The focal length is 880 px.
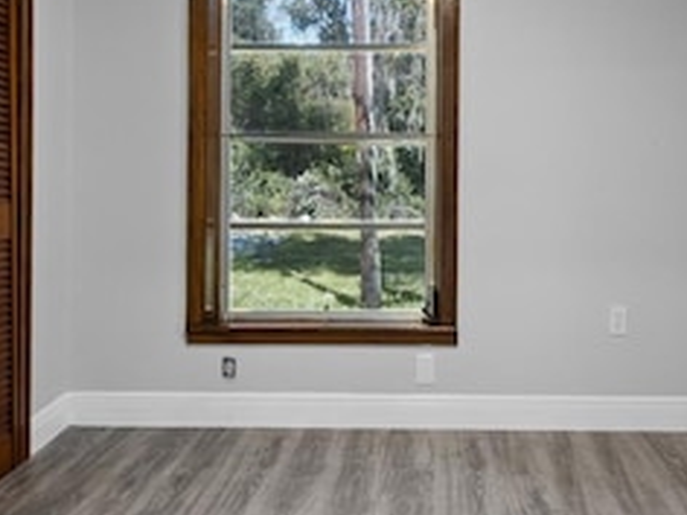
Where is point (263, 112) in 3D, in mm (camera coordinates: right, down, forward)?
(-356, -683, 4092)

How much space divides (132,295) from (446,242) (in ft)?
4.69

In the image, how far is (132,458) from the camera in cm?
376

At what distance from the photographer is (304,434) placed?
13.0 feet

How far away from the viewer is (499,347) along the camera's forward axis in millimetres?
3967

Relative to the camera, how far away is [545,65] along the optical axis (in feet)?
12.5

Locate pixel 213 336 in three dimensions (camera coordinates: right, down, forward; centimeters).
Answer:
(-56, 33, 409)

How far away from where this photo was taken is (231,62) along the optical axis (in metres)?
4.09

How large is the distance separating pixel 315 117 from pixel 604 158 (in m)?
1.32

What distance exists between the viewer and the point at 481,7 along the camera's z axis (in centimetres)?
380

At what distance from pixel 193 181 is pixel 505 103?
144 centimetres

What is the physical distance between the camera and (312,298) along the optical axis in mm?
4182

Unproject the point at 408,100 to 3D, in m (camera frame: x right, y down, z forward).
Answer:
(0.31, -0.73, 4.00)

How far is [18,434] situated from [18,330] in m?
0.41

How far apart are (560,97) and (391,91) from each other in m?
0.77

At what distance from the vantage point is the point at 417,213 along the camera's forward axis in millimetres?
4073

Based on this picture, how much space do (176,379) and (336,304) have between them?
783 millimetres

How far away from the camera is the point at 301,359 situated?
408cm
